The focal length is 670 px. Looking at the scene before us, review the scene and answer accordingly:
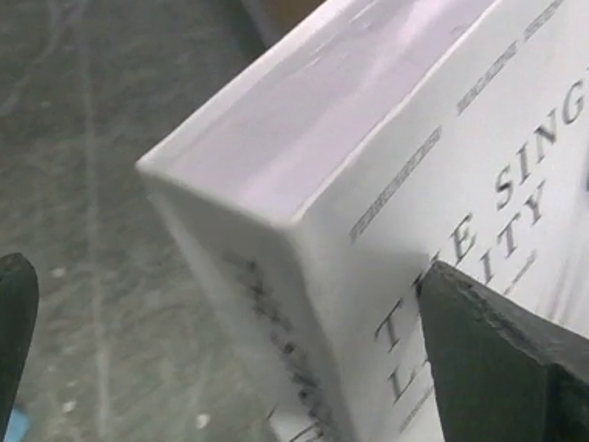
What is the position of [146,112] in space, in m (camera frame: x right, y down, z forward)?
(-0.126, -0.092, 0.556)

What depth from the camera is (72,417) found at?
467 mm

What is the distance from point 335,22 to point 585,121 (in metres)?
0.10

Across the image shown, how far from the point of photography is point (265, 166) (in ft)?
0.38

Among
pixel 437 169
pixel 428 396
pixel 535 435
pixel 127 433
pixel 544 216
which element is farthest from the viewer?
pixel 127 433

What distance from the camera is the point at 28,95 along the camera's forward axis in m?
0.50

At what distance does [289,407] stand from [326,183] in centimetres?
7.3

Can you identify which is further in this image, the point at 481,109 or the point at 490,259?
the point at 490,259

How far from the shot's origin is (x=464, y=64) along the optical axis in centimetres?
13.6

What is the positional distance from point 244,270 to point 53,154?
0.42 m

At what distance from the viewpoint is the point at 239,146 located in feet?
0.40

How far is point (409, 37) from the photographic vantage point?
13.7 cm

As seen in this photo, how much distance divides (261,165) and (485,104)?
0.06 meters

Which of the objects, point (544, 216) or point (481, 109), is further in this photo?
point (544, 216)

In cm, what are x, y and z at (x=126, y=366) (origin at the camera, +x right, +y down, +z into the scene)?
(-12.6, 10.9, 49.9)

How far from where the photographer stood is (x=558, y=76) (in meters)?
0.18

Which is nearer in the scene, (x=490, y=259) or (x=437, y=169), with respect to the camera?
(x=437, y=169)

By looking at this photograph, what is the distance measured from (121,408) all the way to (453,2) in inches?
16.69

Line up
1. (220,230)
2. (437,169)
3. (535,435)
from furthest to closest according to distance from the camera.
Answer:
(437,169)
(220,230)
(535,435)

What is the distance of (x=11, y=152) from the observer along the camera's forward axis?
48.2cm

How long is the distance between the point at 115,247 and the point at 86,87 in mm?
133

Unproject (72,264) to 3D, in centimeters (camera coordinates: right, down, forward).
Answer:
(-16.6, 3.2, 49.1)

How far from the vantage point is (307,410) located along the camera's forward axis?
0.16 m
